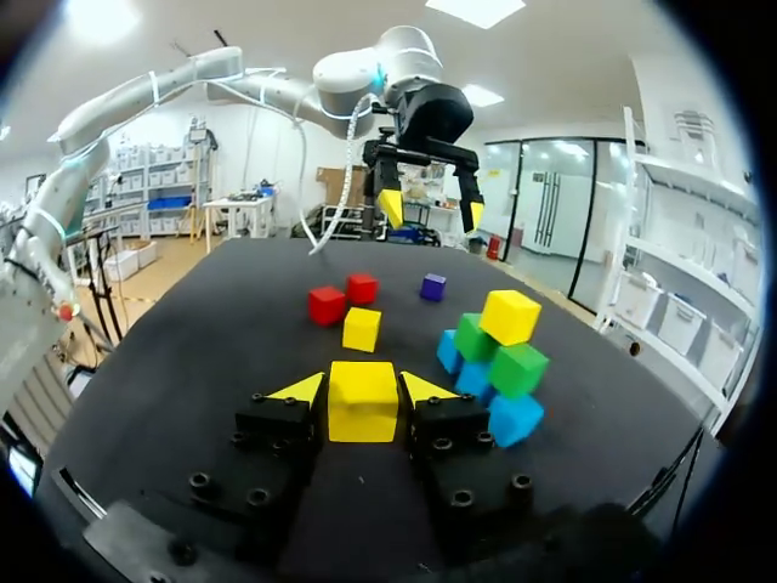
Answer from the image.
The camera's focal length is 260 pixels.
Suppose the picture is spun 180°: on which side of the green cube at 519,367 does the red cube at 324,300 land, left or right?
Right
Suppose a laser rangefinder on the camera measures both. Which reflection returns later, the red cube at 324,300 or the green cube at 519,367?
The red cube
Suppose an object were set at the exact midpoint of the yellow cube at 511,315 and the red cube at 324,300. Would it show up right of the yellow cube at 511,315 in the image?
No
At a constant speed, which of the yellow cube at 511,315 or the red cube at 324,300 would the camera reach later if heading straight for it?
The red cube
